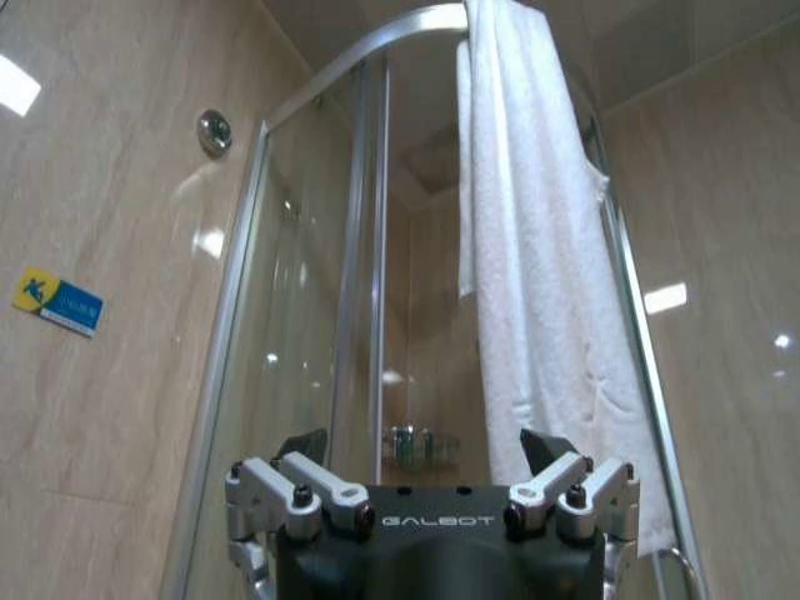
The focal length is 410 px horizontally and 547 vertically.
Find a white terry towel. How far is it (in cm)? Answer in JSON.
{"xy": [556, 359], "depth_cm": 54.8}
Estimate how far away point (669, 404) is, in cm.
115.8
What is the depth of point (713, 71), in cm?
139.4
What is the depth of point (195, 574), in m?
0.752
